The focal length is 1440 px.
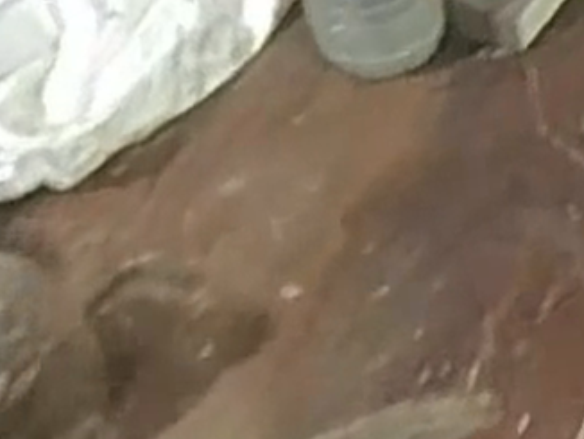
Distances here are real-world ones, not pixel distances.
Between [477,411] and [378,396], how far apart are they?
4.6 centimetres

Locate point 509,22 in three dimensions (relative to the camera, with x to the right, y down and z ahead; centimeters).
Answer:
(11.2, -10.1, 73.3)

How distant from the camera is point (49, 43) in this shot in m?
0.767

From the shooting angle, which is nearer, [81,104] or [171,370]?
[171,370]

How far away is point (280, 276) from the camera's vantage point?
27.16 inches

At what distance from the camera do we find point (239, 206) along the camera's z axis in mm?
722

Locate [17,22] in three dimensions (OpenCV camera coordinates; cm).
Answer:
(-14.6, -10.5, 77.0)

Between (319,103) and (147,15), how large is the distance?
0.339 feet

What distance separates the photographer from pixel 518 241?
0.659 metres

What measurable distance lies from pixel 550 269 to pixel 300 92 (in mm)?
185

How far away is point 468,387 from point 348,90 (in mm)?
197

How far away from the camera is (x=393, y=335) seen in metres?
0.649

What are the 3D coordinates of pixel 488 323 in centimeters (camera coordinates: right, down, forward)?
(8.7, 4.6, 63.6)

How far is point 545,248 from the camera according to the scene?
2.128 feet

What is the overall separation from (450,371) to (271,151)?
6.74 inches

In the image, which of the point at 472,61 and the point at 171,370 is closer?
the point at 171,370

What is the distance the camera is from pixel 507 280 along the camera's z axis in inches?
25.44

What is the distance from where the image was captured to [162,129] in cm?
76.6

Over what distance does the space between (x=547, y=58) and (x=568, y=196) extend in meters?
0.097

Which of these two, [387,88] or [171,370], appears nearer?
[171,370]

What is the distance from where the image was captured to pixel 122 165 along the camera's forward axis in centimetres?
75.8
